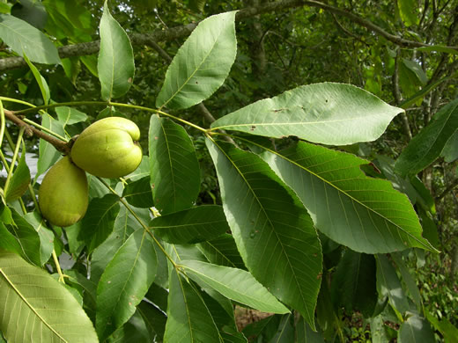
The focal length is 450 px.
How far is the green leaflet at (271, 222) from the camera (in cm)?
24.9
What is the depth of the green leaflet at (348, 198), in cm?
25.3
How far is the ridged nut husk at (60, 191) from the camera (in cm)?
30.0
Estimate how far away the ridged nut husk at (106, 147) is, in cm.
28.6
